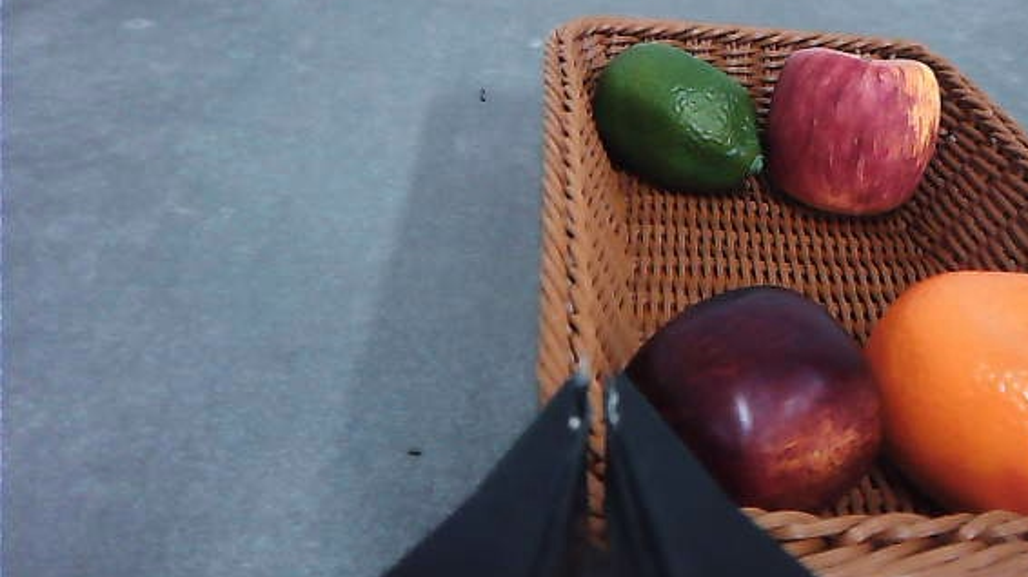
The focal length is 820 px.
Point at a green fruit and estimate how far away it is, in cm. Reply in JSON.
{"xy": [676, 120], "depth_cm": 34.9}
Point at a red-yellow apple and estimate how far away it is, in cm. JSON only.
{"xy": [854, 120], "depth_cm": 33.2}
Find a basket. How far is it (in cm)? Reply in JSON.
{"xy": [631, 249], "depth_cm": 33.5}
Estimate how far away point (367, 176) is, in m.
0.384
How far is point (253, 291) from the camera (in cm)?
31.1
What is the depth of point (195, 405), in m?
0.264
